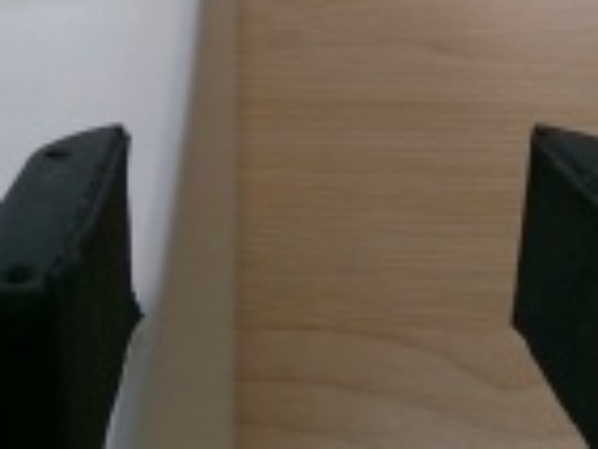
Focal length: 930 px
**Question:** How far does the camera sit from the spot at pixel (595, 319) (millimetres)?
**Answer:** roughly 88 mm

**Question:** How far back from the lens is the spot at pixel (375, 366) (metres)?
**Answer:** roughly 0.21 m

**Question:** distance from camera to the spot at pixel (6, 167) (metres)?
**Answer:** roughly 0.27 m

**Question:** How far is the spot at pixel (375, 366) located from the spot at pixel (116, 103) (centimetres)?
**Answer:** roughly 12 cm

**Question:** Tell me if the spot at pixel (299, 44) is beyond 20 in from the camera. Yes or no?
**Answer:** no

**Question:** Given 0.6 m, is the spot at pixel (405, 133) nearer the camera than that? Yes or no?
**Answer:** yes

